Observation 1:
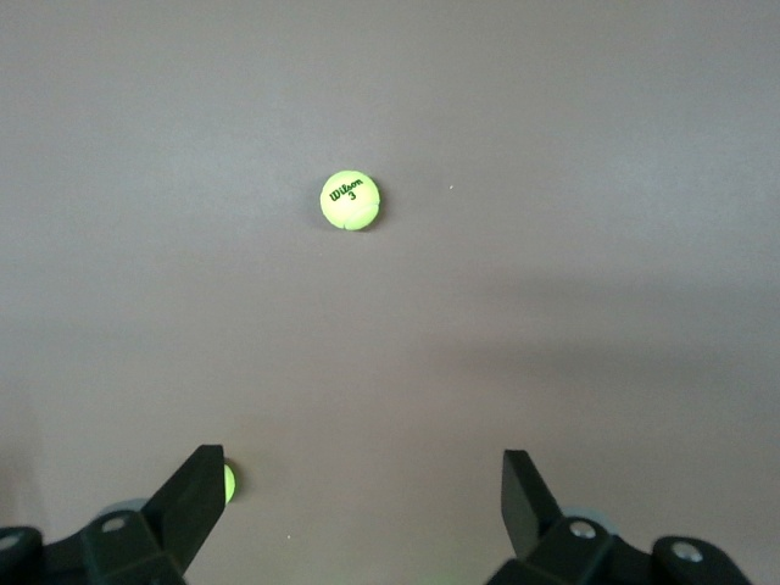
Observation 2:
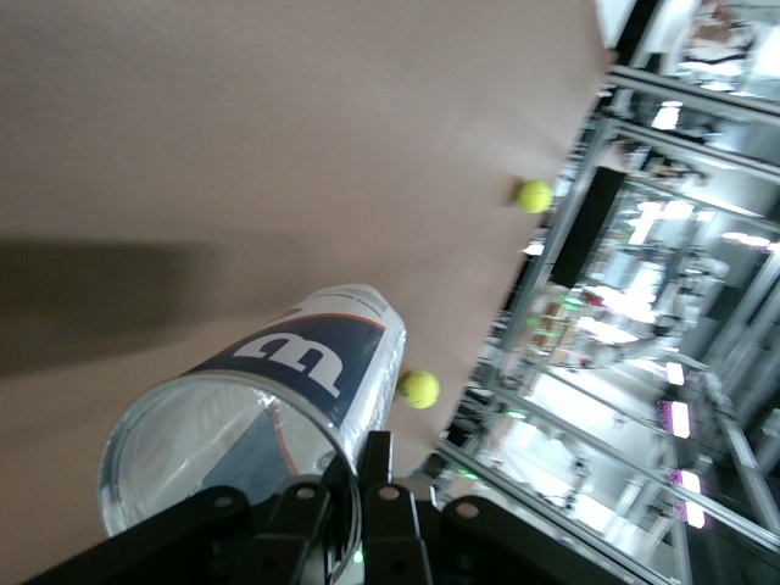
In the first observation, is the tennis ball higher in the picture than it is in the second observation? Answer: Yes.
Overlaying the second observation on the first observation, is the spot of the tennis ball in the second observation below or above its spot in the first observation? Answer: Below.
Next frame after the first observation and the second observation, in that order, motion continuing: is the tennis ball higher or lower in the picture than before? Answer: Lower.
